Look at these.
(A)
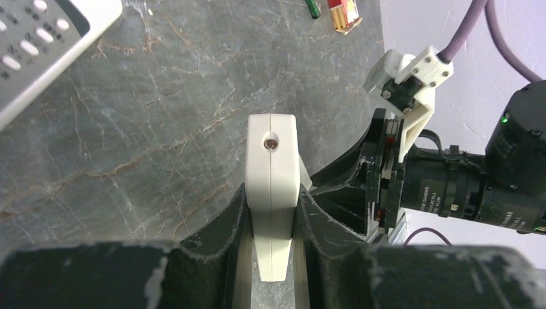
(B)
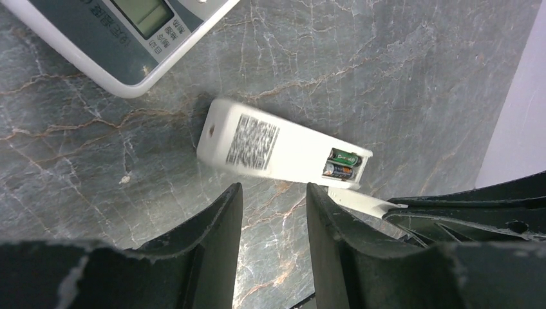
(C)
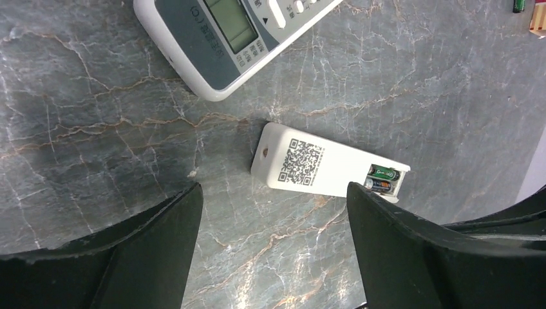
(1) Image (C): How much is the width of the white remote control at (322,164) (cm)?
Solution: 3.5
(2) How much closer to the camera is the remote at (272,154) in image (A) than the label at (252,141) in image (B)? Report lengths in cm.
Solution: 3.8
